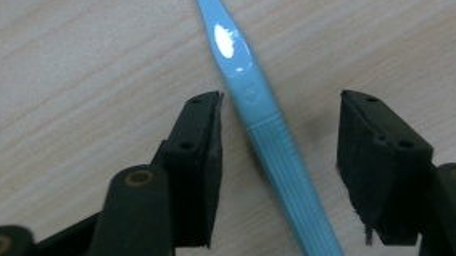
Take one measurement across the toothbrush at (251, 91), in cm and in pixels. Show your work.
Actual size ≈ 1.2 cm
Edge pixels: (234, 99), (266, 85)
Size in pixels = √((266 − 234)² + (99 − 85)²) = 35 px
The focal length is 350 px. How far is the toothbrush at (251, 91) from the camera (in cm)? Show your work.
Distance from the camera = focal length × actual size / size in pixels = 350 × 1.2 / 35 = 12.0 cm
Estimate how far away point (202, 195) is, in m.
0.070
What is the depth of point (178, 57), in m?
0.117
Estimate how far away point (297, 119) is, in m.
0.119
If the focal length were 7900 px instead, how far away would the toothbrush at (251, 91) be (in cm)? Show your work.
Distance from the camera = focal length × actual size / size in pixels = 7900 × 1.2 / 35 = 270.9 cm
